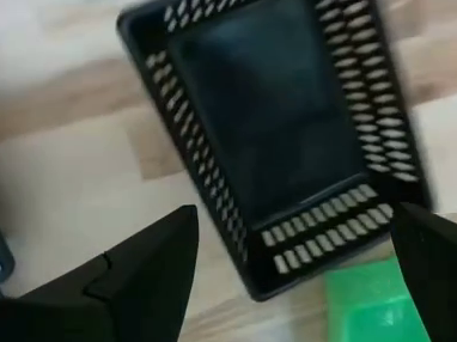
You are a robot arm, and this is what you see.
Looking at the image, the black basket at (257, 47) is positioned relative to the green basket at (377, 330) in this vertical direction: up.
In this picture, the black basket at (257, 47) is positioned, with respect to the green basket at (377, 330), to the left.
